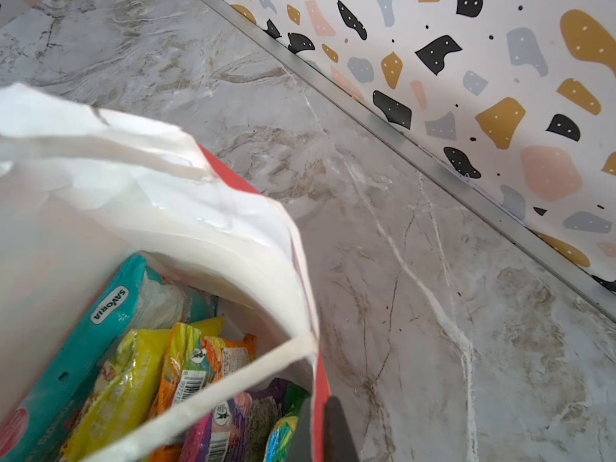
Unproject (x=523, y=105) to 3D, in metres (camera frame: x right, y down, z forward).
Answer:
(0.183, -0.099, 0.271)

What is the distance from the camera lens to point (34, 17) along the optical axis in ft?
1.55

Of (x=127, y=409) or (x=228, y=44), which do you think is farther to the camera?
(x=228, y=44)

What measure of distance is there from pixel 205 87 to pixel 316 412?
416 millimetres

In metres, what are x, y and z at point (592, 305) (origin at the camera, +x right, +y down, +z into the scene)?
(0.287, 0.070, 0.321)

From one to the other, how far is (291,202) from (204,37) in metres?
0.26

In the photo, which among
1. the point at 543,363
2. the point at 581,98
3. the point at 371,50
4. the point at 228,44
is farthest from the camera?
the point at 228,44

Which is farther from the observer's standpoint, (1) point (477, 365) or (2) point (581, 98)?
(1) point (477, 365)

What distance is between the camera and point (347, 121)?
15.43 inches

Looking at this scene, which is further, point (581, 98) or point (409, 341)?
point (409, 341)

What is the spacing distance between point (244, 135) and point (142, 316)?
0.803ft

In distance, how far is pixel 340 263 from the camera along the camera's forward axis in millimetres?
340

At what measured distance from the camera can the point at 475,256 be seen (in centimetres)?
33.4

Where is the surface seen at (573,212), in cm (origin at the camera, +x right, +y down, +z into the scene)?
(25.5, -1.7, 30.6)

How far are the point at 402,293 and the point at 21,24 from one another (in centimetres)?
60.1

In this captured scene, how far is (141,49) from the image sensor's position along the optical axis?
44.3 cm

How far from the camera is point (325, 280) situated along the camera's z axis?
1.101 ft

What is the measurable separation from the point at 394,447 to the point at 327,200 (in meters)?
0.23

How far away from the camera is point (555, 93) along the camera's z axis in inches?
9.67

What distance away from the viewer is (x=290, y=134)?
0.39 metres

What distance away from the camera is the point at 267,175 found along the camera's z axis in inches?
14.83

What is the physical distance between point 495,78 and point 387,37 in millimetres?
113

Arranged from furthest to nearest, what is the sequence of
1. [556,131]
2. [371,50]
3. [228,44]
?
1. [228,44]
2. [371,50]
3. [556,131]
